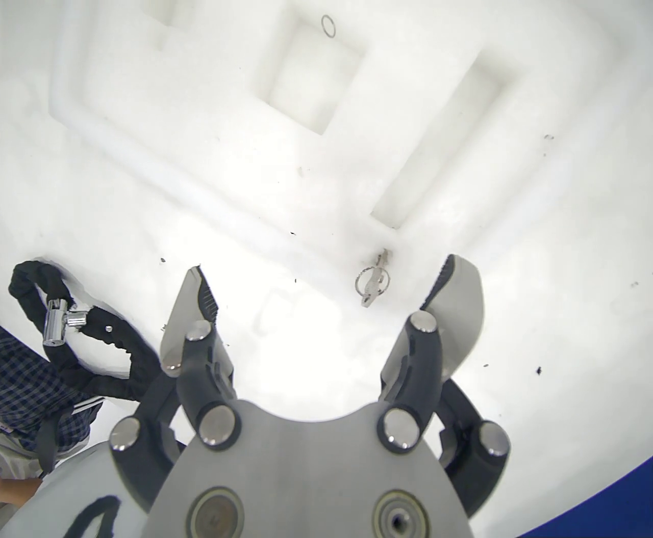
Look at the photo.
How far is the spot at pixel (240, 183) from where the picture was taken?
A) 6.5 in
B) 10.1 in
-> A
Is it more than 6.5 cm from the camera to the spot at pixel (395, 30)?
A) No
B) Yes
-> B
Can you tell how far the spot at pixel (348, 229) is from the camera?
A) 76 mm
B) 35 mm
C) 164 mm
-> C
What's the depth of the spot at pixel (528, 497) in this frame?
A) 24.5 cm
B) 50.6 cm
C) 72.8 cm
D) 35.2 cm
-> A
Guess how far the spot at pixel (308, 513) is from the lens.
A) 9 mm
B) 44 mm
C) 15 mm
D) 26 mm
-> B
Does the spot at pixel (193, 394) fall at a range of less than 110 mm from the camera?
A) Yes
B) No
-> A
